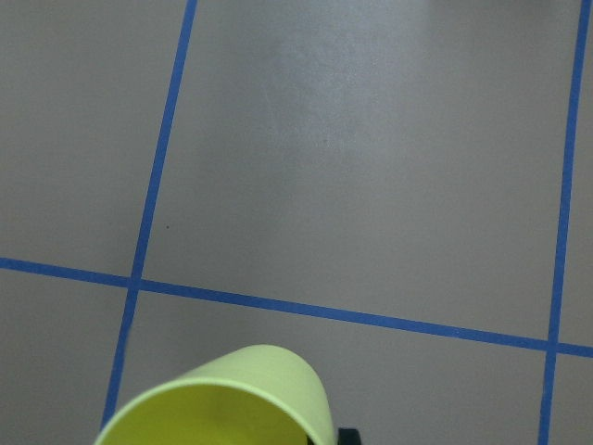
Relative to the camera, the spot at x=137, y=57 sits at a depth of 42.5 cm.
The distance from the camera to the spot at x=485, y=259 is 41.5 cm.
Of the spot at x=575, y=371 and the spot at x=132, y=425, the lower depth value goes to the spot at x=132, y=425.
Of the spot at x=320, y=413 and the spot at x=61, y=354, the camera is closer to the spot at x=320, y=413.
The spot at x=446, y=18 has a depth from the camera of 44.0 cm.
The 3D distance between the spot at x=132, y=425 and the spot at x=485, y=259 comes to 36.2 cm.
